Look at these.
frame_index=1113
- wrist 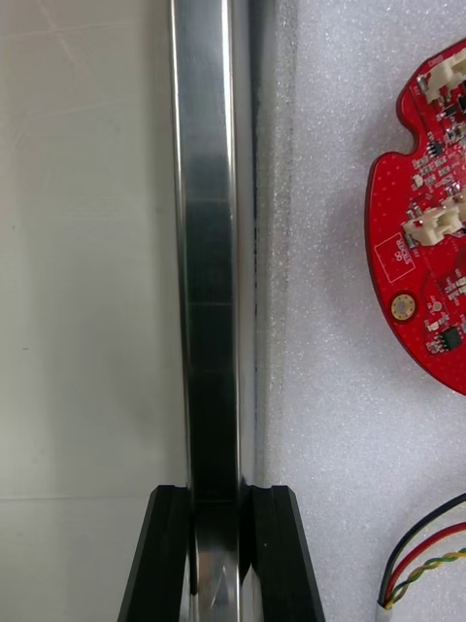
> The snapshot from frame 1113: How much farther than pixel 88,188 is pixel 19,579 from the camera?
about 25mm
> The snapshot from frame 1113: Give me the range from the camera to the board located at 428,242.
about 84mm
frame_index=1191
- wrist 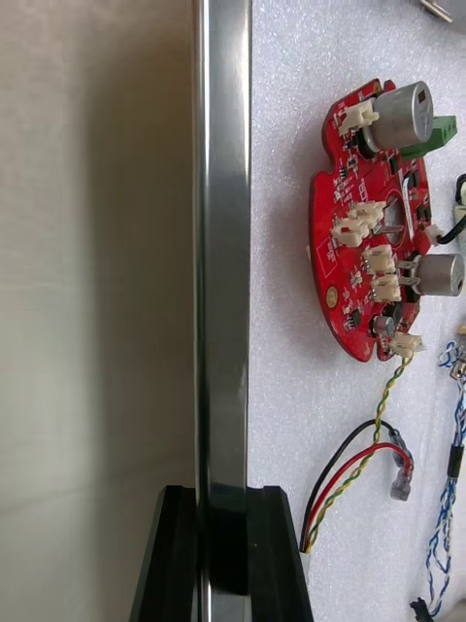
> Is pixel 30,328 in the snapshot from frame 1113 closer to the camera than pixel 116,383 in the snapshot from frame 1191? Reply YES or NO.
YES
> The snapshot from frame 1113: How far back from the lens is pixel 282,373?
about 106mm
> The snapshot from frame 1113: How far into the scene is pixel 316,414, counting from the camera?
about 109mm
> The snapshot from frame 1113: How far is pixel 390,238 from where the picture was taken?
about 84mm
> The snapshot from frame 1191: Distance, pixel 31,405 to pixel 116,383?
about 27mm
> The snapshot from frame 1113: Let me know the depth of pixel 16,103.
about 91mm
